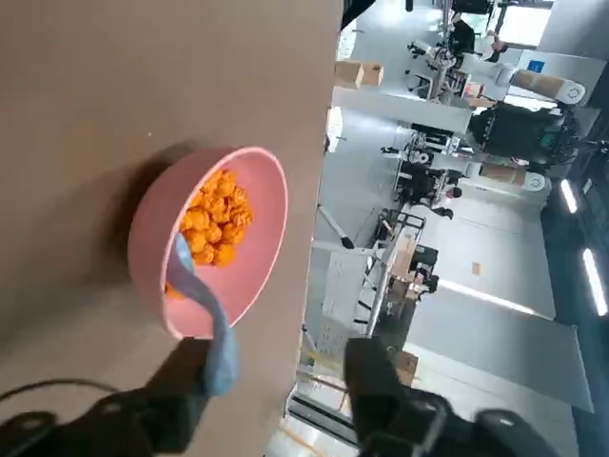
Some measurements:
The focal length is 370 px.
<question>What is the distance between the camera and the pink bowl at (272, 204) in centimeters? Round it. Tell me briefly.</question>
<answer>Close to 30 centimetres.</answer>
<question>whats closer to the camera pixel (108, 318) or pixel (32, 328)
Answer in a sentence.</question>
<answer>Pixel (32, 328) is nearer the lens.</answer>
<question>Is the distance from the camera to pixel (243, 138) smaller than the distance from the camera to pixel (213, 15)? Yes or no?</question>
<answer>no</answer>
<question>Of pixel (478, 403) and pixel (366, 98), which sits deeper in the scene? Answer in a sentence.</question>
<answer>Pixel (478, 403) is the farther one.</answer>
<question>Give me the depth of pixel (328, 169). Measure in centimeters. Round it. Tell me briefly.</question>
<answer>Close to 311 centimetres.</answer>
